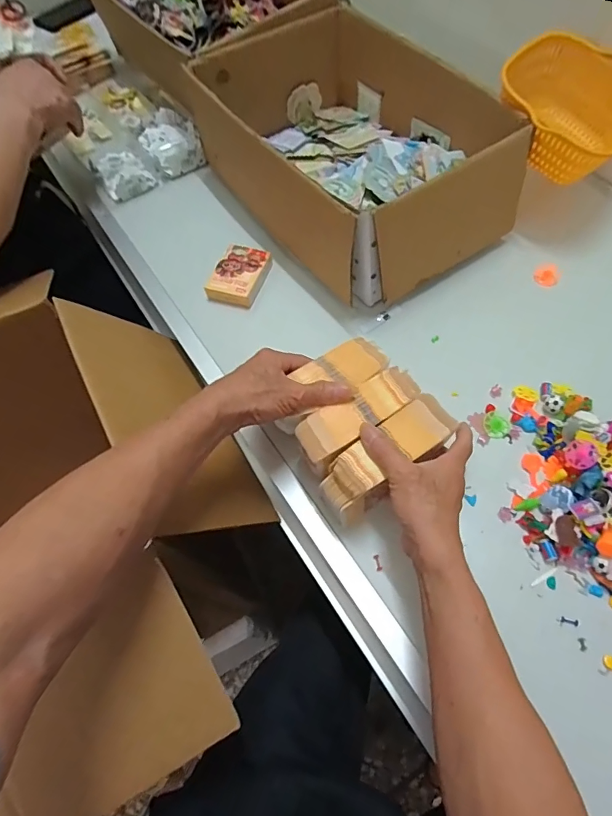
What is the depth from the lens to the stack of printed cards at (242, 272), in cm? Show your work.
Opposite edges: (252, 247), (224, 304)
Real size across the line of sight ≈ 8.9 cm
Size in the image = √((252 − 224)² + (304 − 247)²) = 64 px
Focal length ≈ 440 px
Distance = focal length × real size / size in the image = 440 × 8.9 / 64 = 61.2 cm
